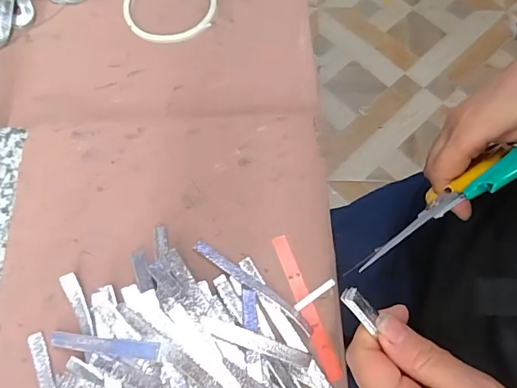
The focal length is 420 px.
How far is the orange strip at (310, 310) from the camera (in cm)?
28.2
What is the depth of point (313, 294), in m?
0.282
